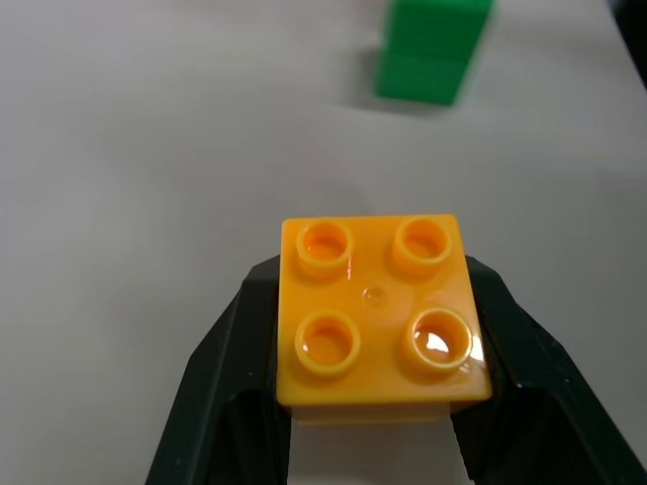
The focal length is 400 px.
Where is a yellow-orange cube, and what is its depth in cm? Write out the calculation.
Pixel: (376, 314)
Opposite edges: (279, 321), (477, 317)
Size in pixels = sqrt((477 - 279)^2 + (321 - 317)^2) = 198 px
Physical size: about 3.4 cm
Distance = focal length * physical size / size in pixels = 400 * 3.4 / 198 = 6.9 cm
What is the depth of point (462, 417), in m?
0.073
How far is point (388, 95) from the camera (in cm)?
14.7
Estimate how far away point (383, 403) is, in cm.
6.2
